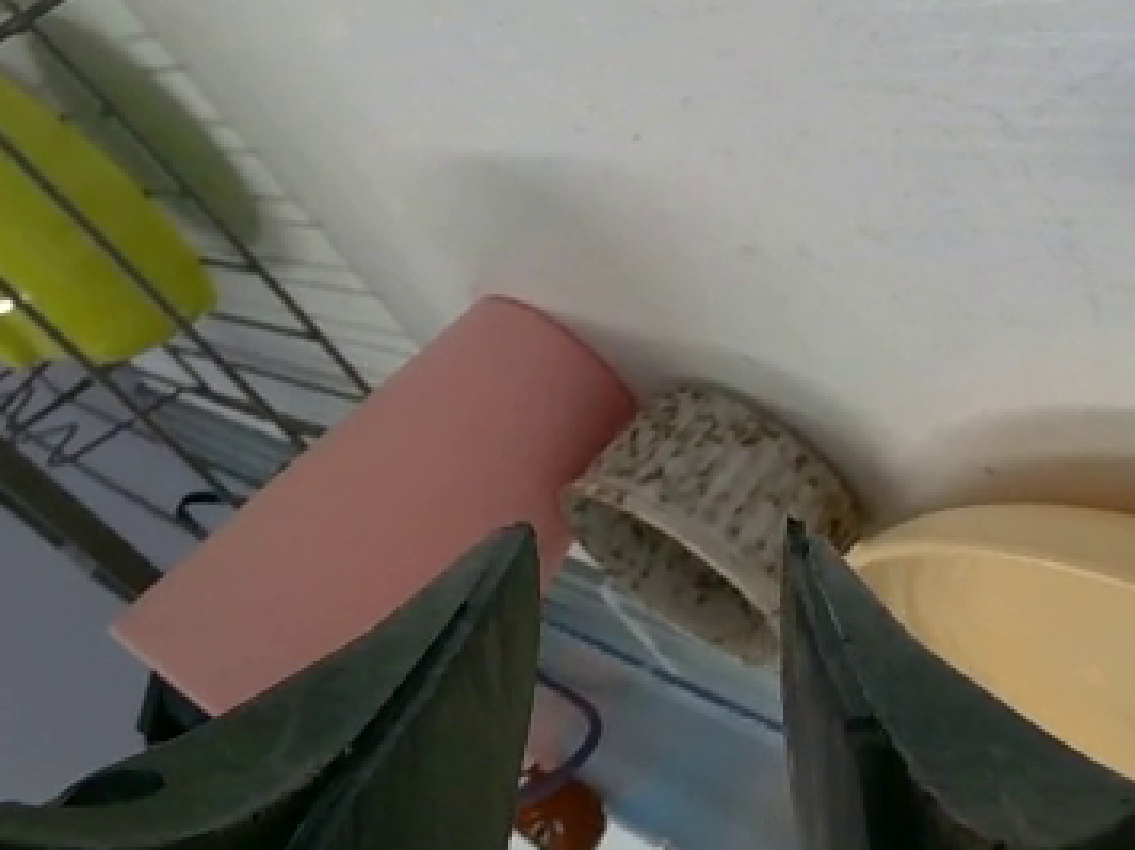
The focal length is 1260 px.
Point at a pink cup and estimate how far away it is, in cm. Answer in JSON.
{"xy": [500, 413], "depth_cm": 32.4}
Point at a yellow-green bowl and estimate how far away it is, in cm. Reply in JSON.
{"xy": [17, 231], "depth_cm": 36.4}
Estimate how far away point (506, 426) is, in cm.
32.2
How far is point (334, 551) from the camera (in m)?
0.30
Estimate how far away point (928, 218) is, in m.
0.21
